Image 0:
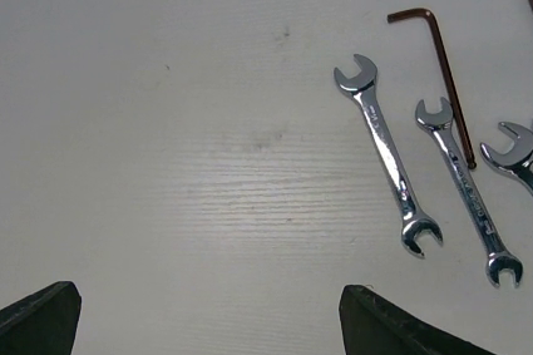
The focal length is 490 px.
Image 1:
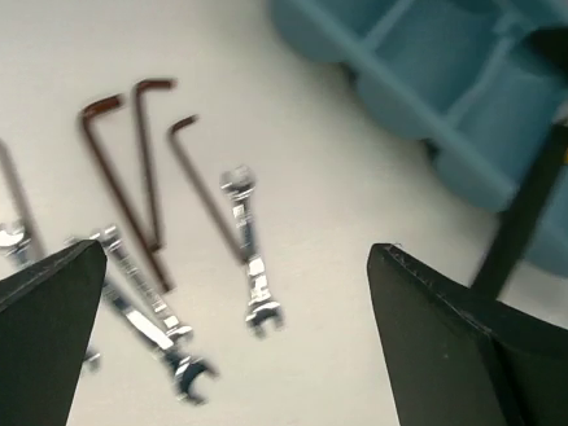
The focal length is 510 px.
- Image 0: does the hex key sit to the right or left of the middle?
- right
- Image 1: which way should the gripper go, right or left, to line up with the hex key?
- left
